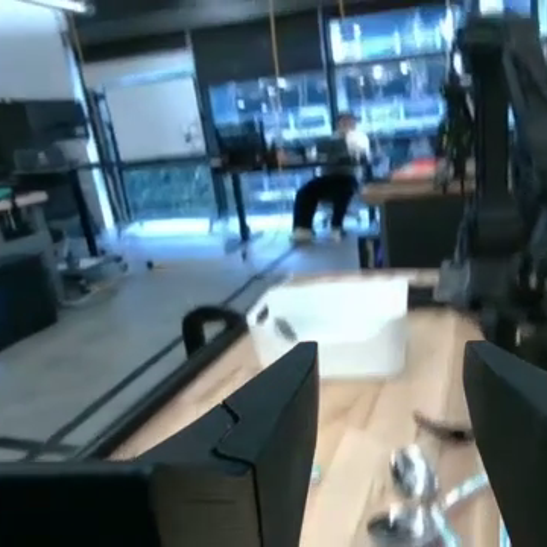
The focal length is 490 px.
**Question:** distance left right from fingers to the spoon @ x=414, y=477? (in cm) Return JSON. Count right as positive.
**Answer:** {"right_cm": 4.4}

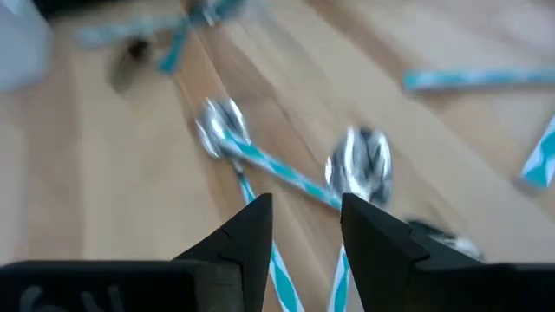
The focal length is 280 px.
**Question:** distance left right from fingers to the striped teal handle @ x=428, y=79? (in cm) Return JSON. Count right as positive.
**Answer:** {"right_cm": 10.6}

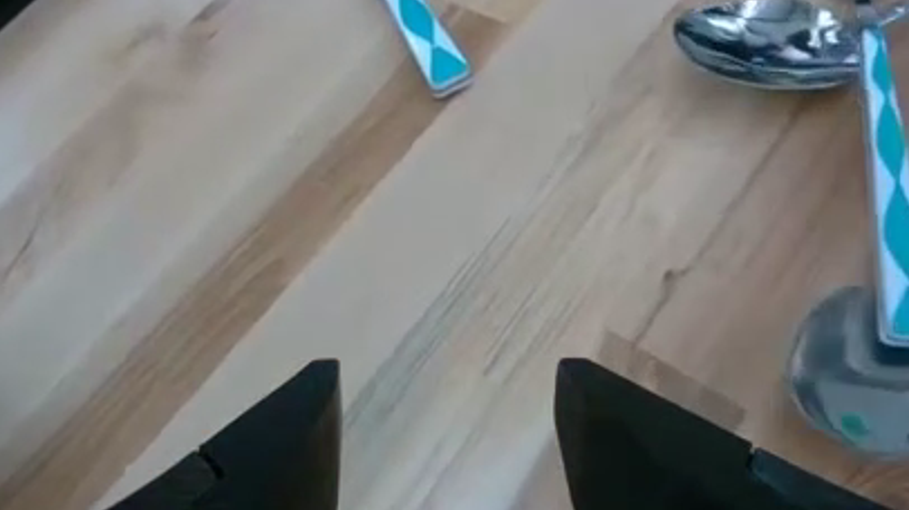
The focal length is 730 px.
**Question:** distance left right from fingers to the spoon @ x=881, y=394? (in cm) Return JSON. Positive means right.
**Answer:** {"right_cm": 10.1}

